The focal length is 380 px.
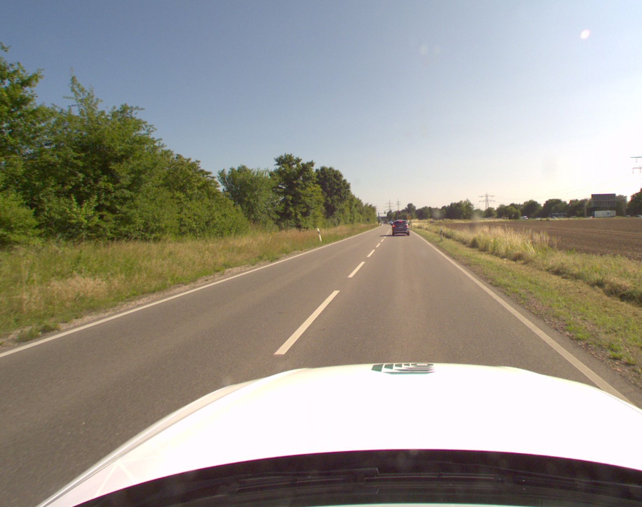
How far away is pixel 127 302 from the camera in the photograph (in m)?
8.54

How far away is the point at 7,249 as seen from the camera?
1151cm

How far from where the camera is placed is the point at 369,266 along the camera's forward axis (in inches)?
494

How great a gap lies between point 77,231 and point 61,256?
5.13 ft

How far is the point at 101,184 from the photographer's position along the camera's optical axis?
13.3m

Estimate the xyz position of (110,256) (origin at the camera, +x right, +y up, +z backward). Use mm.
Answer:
(-5937, -4, -12618)

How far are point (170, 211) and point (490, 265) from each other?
42.0 feet

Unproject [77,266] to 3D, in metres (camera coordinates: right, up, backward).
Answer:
(-5.32, -0.23, -9.97)

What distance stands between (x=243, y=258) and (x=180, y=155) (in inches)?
266

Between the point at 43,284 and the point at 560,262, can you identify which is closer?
the point at 43,284

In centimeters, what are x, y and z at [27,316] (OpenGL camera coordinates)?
(-463, -97, -742)

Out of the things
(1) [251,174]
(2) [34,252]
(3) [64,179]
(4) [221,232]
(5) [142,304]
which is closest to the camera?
(5) [142,304]

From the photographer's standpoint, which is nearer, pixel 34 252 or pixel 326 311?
pixel 326 311

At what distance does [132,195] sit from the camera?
46.5 feet

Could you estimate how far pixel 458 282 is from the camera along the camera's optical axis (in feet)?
28.5

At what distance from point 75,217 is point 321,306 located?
30.9 ft

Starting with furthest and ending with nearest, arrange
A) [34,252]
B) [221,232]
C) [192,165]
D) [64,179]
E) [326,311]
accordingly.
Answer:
[221,232] > [192,165] > [64,179] > [34,252] > [326,311]

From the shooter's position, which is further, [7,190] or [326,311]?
[7,190]

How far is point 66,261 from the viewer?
449 inches

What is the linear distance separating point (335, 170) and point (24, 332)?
49.8 metres

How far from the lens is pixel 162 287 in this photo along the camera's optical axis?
32.5 feet

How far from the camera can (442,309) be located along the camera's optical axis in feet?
20.7

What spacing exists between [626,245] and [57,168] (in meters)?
31.3
